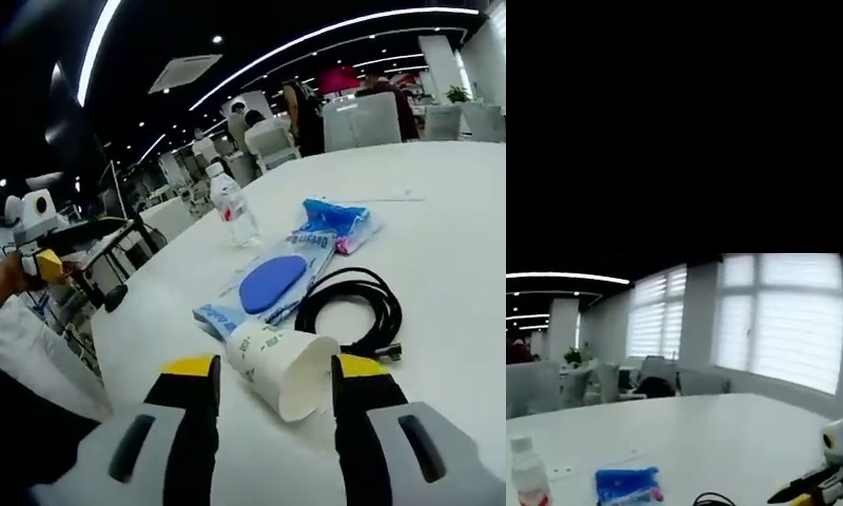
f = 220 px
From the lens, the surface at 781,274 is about 8 feet away.
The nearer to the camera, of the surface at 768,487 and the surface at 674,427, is the surface at 768,487.
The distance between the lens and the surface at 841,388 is 6 feet.
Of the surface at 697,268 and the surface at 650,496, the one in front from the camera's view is the surface at 650,496.
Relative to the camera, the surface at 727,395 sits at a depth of 5 feet.
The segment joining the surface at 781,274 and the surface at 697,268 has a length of 5 feet.
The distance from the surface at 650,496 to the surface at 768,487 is 1 foot.
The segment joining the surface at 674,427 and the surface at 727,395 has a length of 3 feet.
